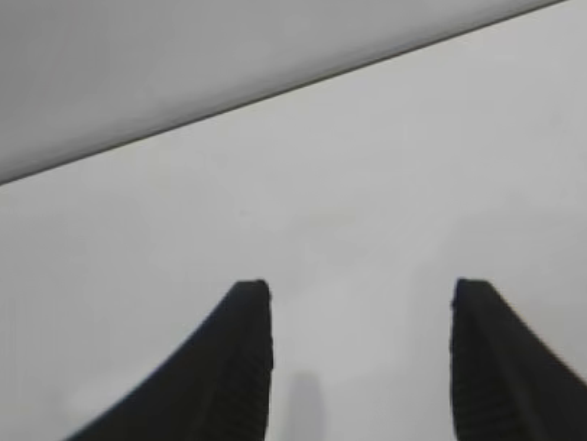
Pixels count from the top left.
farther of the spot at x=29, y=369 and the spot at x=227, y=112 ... the spot at x=227, y=112
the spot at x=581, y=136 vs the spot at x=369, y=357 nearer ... the spot at x=369, y=357
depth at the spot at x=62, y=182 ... 29.9 cm
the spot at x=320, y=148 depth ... 31.4 cm
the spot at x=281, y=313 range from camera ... 28.6 cm
